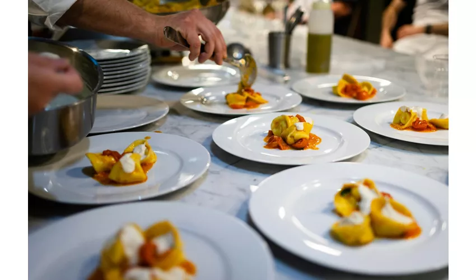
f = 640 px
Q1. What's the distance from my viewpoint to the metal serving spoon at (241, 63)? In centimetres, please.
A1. 136.3cm.

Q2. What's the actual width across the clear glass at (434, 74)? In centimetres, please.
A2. 6.7cm.

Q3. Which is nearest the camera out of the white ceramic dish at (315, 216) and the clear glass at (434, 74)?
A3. The white ceramic dish.

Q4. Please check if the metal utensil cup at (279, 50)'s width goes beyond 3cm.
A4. Yep.

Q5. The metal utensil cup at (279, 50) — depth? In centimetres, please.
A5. 162.3cm.

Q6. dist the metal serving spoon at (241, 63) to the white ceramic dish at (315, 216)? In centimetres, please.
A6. 56.8cm.

